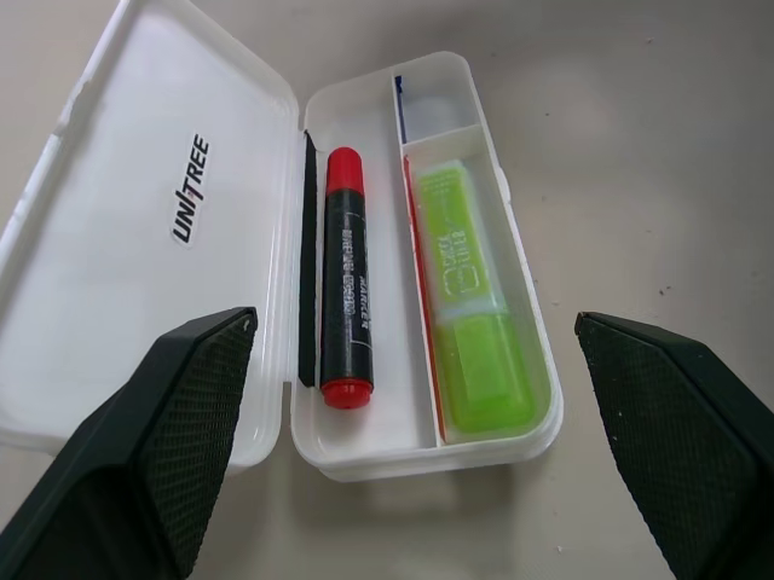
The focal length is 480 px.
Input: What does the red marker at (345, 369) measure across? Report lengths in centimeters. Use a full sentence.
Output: The true width of the red marker at (345, 369) is 1.7 cm.
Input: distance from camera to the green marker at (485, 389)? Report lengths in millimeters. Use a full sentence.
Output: Measured from the camera, the green marker at (485, 389) is 149 mm away.
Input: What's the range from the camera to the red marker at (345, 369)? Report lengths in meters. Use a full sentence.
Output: The distance between the lens and the red marker at (345, 369) is 0.163 m.
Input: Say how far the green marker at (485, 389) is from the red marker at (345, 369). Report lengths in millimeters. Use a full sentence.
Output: Between the green marker at (485, 389) and the red marker at (345, 369), the distance is 47 mm.
